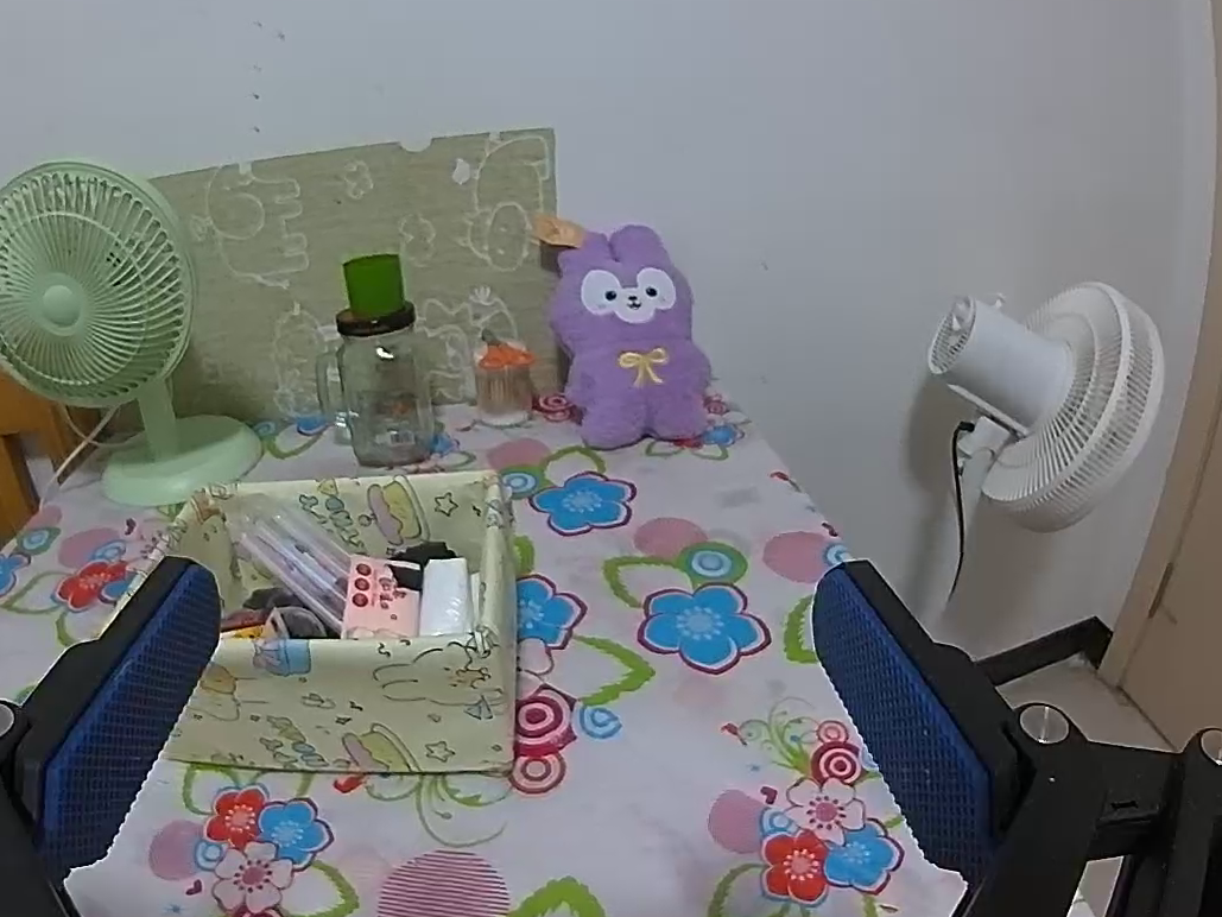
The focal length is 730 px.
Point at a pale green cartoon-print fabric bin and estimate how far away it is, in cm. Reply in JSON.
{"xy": [312, 706], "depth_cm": 30.5}
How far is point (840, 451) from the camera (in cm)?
85.1
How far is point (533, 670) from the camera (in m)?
0.397
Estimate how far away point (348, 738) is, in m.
0.314
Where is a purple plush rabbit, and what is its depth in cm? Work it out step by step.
Position in the image: (622, 303)
Endpoints: (568, 351), (691, 324)
Span in the image = √((691 − 568)² + (351 − 324)²) = 126 px
Real span ≈ 11.8 cm
Distance = focal length × real span / span in the image = 730 × 11.8 / 126 = 68.4 cm
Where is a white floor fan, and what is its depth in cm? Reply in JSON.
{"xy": [1064, 389], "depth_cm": 61.4}
